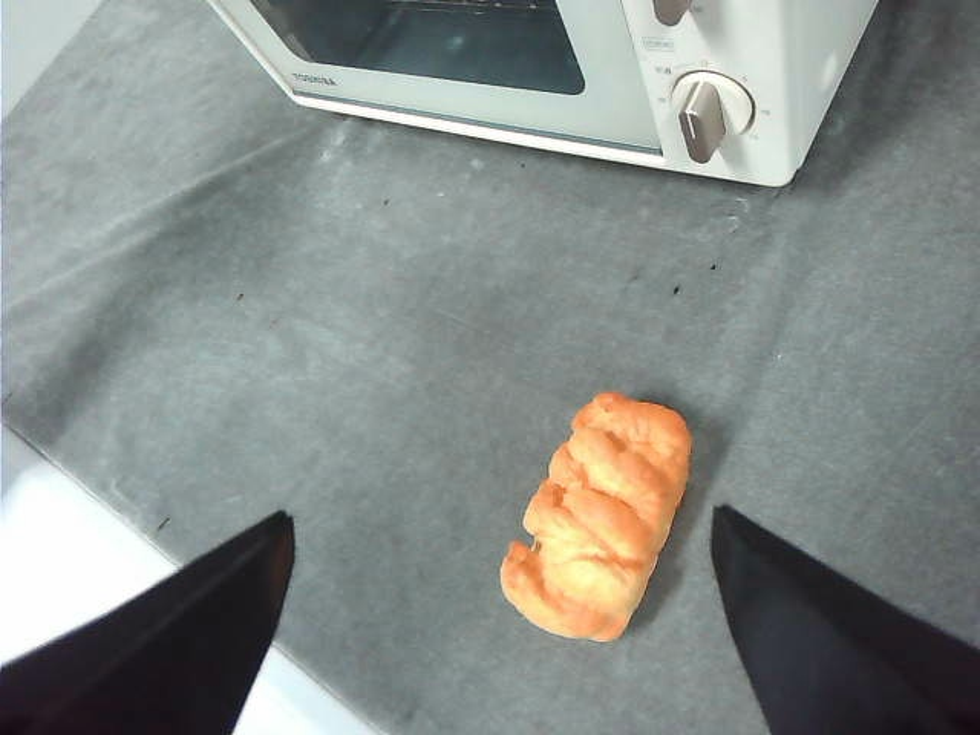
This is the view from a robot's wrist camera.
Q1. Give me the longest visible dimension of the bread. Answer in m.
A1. 0.103

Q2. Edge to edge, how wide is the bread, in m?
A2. 0.056

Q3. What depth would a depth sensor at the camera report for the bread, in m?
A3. 0.285

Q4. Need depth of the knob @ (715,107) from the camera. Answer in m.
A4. 0.290

